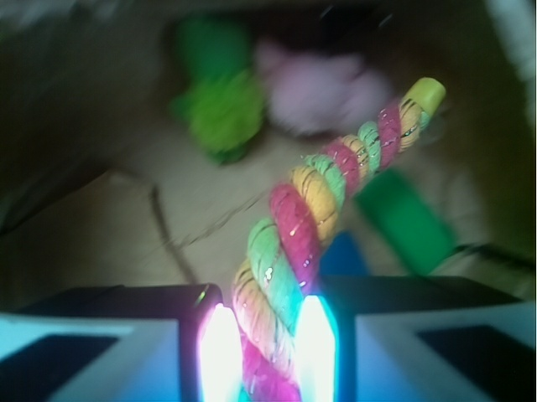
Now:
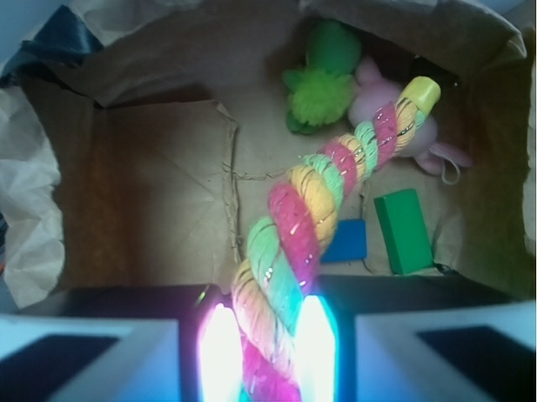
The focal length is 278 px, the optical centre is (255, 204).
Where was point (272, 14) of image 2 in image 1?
[119, 47]
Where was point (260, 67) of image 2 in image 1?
[150, 110]
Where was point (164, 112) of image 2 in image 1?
[68, 207]
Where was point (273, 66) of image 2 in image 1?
[165, 102]
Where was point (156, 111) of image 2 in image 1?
[59, 210]
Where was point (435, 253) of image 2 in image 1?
[454, 232]
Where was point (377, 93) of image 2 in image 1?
[289, 77]
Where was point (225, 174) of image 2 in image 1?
[162, 247]
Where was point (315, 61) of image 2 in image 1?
[196, 76]
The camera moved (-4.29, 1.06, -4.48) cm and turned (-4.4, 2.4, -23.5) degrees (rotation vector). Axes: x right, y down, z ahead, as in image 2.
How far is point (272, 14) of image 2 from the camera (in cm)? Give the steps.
Match in image 1: (119, 47)
Lens distortion: too large to triangulate
Depth ≈ 16.3 cm
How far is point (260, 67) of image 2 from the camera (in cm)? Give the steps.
Match in image 1: (150, 110)
Lens distortion: small
Without the rotation = (150, 110) rotated by (4.4, -2.4, 23.5) degrees = (186, 46)
Disparity in x = 186 - 260 = -74 px
Pixels from centre = 186 - 255 = -69 px
Depth = (focal length × move right - pixels from centre × move ahead) / disparity = (278 × (-4.29) - (-69) × (-4.48)) / (-74) = (-1192.62 - 309.12) / (-74) = -1501.74 / (-74) = 20.3 cm
